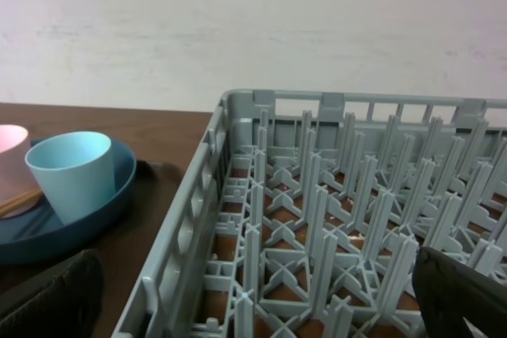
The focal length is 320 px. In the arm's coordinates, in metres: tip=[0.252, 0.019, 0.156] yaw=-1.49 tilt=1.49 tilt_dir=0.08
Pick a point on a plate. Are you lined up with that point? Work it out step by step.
Plate: at (30, 237)
Going straight down, the gripper lands: below the image
Gap right in the image ≈ -0.190 m
Gap up in the image ≈ 0.135 m
Image right, in the arm's axes = (cos(yaw), sin(yaw)) = (cos(-1.49), sin(-1.49)) = (0.081, -0.997)
Image up, in the arm's axes = (-sin(yaw), cos(yaw)) = (0.997, 0.081)
Move = gap right × image right + gap up × image up = -0.190 × (0.081, -0.997) + 0.135 × (0.997, 0.081) = (0.119, 0.200) m
Goal = tip + move = (0.252, 0.019) + (0.119, 0.200) = (0.371, 0.219) m
Length of the move = √(0.119² + 0.200²) = 0.233 m
Lined up (within 0.02 m)? 0.233 ≥ 0.02, so no
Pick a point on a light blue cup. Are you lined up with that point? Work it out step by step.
Light blue cup: at (62, 156)
Going straight down, the gripper lands: below the image
Gap right in the image ≈ -0.200 m
Gap up in the image ≈ 0.224 m
Image right, in the arm's axes = (cos(yaw), sin(yaw)) = (cos(-1.49), sin(-1.49)) = (0.081, -0.997)
Image up, in the arm's axes = (-sin(yaw), cos(yaw)) = (0.997, 0.081)
Move = gap right × image right + gap up × image up = -0.200 × (0.081, -0.997) + 0.224 × (0.997, 0.081) = (0.207, 0.218) m
Goal = tip + move = (0.252, 0.019) + (0.207, 0.218) = (0.459, 0.237) m
Length of the move = √(0.207² + 0.218²) = 0.301 m
Lined up (within 0.02 m)? 0.301 ≥ 0.02, so no
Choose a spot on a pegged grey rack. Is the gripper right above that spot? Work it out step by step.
Pegged grey rack: at (334, 208)
Going straight down, the gripper lands: below the image
Gap right in the image ≈ 0.090 m
Gap up in the image ≈ 0.224 m
Image right, in the arm's axes = (cos(yaw), sin(yaw)) = (cos(-1.49), sin(-1.49)) = (0.081, -0.997)
Image up, in the arm's axes = (-sin(yaw), cos(yaw)) = (0.997, 0.081)
Move = gap right × image right + gap up × image up = 0.090 × (0.081, -0.997) + 0.224 × (0.997, 0.081) = (0.231, -0.072) m
Goal = tip + move = (0.252, 0.019) + (0.231, -0.072) = (0.483, -0.053) m
Length of the move = √(0.231² + (-0.072)²) = 0.242 m
Lined up (within 0.02 m)? 0.242 ≥ 0.02, so no
